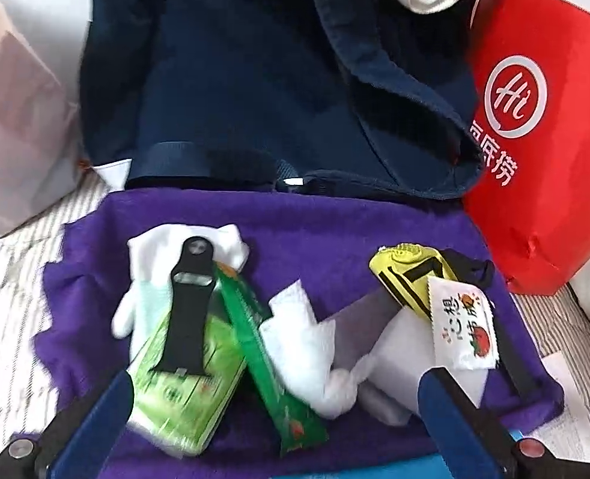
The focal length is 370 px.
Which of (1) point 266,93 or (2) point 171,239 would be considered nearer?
(2) point 171,239

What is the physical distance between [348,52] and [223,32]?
115 millimetres

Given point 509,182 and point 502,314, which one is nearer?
point 502,314

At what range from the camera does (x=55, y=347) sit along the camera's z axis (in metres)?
0.17

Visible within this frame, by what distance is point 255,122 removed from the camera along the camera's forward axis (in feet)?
1.04

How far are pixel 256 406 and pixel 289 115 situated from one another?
0.25m

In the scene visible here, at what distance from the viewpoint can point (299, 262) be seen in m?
0.29

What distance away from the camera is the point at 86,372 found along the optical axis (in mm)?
170

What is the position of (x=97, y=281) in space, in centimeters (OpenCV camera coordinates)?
(-12.9, 2.6, 21.6)

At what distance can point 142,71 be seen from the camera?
285 mm

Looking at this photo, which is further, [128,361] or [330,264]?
[330,264]

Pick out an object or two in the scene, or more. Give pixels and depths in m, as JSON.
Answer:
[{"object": "green wipes packet", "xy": [192, 391], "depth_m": 0.170}, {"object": "crumpled white tissue", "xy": [312, 355], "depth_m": 0.196}, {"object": "navy bag", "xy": [234, 61], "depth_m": 0.300}]

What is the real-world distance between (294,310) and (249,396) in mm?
62

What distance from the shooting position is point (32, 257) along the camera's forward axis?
25.2cm

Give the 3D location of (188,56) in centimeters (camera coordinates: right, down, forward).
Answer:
(-9.2, -16.5, 29.1)

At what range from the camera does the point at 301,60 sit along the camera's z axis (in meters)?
0.31

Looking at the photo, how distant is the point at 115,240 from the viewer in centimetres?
24.8

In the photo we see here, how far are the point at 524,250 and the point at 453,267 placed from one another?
8.2cm
